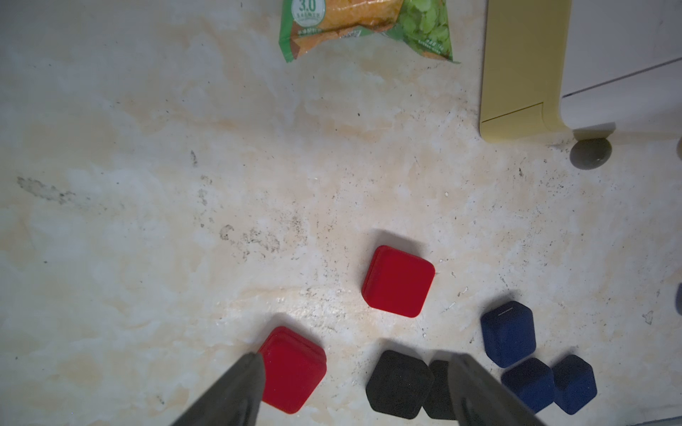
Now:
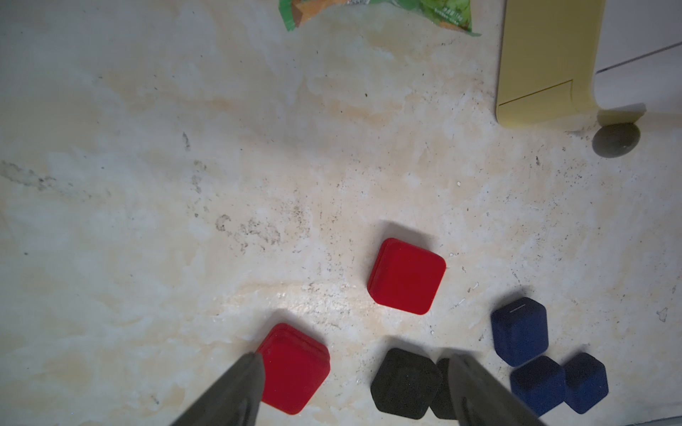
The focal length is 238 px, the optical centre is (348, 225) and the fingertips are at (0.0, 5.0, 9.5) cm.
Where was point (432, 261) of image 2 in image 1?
[423, 267]
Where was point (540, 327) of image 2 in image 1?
[527, 329]
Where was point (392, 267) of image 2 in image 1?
[384, 272]
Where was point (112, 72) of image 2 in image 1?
[128, 97]
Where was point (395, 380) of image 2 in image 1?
[389, 381]
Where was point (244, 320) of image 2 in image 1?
[245, 324]
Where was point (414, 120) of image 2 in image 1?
[403, 136]
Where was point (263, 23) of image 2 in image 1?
[264, 53]
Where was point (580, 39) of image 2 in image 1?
[549, 67]
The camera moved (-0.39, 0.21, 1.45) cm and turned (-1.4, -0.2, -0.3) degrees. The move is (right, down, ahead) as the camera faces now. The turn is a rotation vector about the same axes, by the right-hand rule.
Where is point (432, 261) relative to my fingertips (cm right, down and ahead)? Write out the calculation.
Same point in image 1: (423, 267)
Lens distortion: small
Without the rotation = (423, 267) rotated by (1.4, 0.2, 0.3) degrees = (423, 261)
Disparity in x = 423 - 432 = -9 px, too small to triangulate
Depth by eye ≈ 20.5 cm
Right of the camera ≈ 7.2 cm
Down from the camera ≈ 2.9 cm
From the fingertips = (right, down, depth) - fingertips = (7.2, 2.9, 20.5) - (0.0, 5.0, 9.5) = (7.2, -2.1, 11.0) cm
Between the fingers? no
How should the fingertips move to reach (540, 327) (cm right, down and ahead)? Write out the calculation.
Same point in image 1: (527, 329)
Lens distortion: small
Without the rotation = (527, 329) rotated by (1.4, 0.2, 0.3) degrees = (526, 323)
Disparity in x = 526 - 540 = -14 px
Pixels from centre = 526 - 348 = 178 px
Depth = (focal length * move right - pixels from centre * move ahead) / disparity = (238 * (-0.39) - 178 * 1.45) / (-14) = (-92.82 - 258.1) / (-14) = -350.92 / (-14) = 25.1 cm
Right of the camera ≈ 20.2 cm
Down from the camera ≈ 10.0 cm
From the fingertips = (right, down, depth) - fingertips = (20.2, 10.0, 25.1) - (0.0, 5.0, 9.5) = (20.2, 5.0, 15.6) cm
Between the fingers? no
